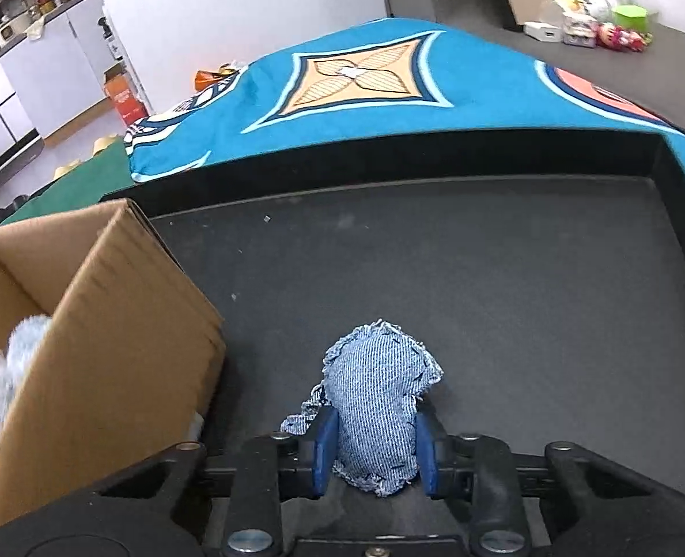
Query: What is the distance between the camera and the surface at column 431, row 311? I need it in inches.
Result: 7 in
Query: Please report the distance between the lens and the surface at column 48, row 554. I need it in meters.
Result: 0.04 m
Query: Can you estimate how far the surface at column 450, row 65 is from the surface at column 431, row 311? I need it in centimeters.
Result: 27 cm
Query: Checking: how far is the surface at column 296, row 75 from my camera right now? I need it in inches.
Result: 16 in
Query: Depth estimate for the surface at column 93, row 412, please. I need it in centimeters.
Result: 11 cm
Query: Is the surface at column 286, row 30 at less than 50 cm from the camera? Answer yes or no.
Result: No
